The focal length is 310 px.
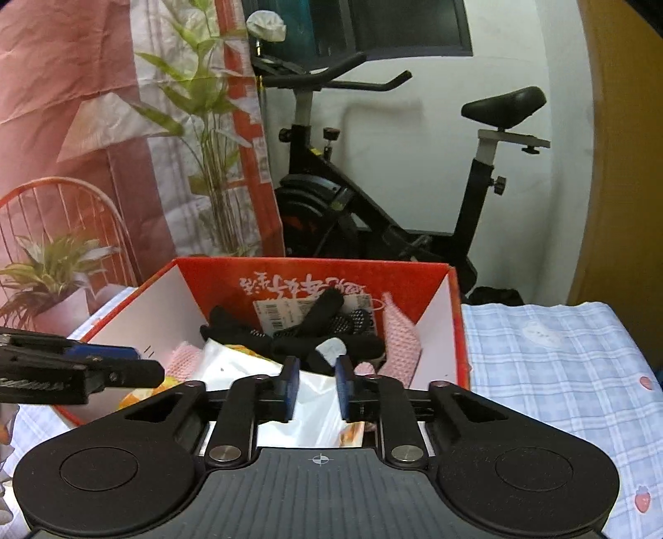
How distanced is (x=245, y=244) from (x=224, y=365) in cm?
68.6

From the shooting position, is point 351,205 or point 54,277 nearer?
point 54,277

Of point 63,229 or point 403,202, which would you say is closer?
point 63,229

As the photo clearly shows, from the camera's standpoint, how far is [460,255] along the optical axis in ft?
2.750

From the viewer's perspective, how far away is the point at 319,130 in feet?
3.098

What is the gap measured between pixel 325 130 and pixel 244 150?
0.842ft

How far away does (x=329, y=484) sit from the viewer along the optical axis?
49mm

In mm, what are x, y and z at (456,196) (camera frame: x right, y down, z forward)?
(501, -335, 1008)

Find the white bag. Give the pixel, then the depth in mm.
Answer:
(314,406), 220 mm

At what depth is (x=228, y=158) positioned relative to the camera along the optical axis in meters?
0.777

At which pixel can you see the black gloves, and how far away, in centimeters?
(327,331), 29.3 centimeters

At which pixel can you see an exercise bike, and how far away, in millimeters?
[373,216], 937 millimeters

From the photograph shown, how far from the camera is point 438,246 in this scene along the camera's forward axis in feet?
2.830

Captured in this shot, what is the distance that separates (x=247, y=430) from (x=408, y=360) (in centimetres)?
17.7

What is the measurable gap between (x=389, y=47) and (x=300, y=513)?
137.3 cm

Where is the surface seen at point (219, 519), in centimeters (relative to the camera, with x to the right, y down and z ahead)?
(-1.6, 3.7, 3.8)

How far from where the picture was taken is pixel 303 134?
909 millimetres

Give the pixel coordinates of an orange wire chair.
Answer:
(62, 199)

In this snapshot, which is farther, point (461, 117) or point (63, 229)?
point (461, 117)

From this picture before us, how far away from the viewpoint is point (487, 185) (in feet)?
2.283

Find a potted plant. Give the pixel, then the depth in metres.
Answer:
(54, 270), 0.446 metres

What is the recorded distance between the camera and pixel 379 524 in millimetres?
38
